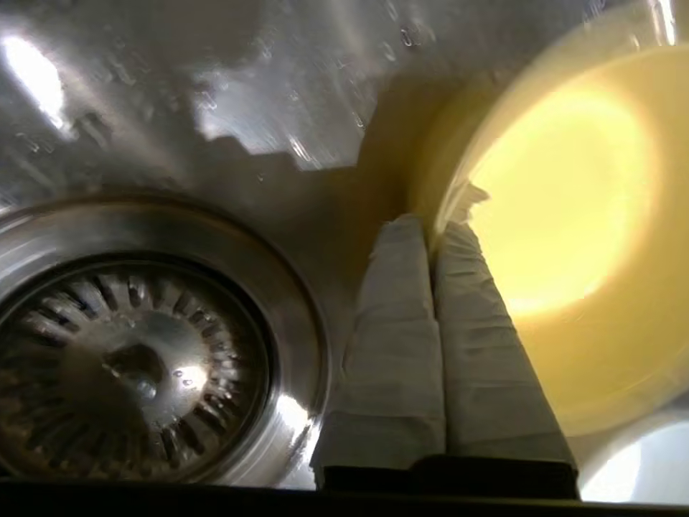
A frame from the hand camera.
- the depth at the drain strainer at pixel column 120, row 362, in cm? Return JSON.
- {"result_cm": 14.1}
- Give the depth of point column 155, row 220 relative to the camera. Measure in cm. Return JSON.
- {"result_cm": 13.6}
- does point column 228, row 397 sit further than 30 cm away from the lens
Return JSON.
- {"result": false}
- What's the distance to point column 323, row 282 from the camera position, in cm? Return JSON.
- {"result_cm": 15.2}
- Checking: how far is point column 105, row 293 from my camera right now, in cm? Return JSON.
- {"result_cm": 13.8}
